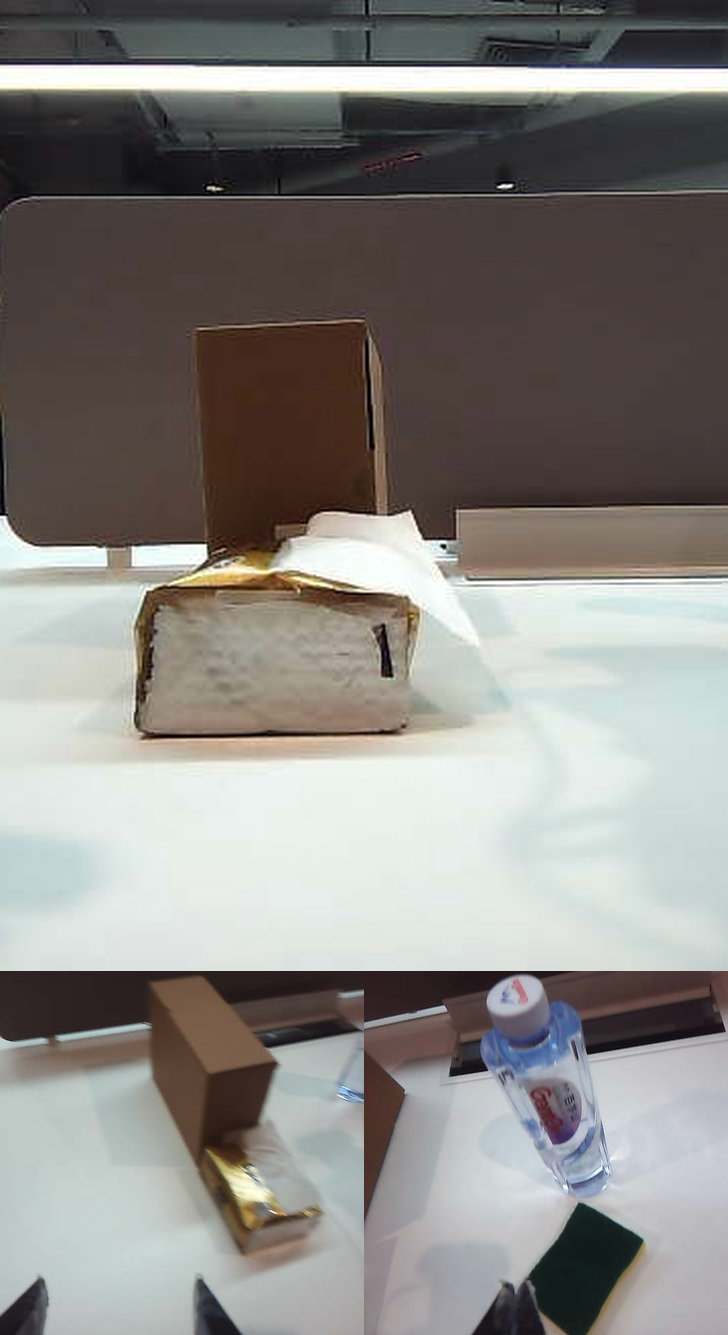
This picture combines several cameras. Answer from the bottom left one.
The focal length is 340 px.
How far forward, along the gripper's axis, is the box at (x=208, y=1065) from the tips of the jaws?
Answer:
0.338 metres.
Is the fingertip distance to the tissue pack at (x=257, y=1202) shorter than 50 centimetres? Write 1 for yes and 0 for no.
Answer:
1
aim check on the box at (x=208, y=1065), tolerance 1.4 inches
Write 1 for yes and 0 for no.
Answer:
0
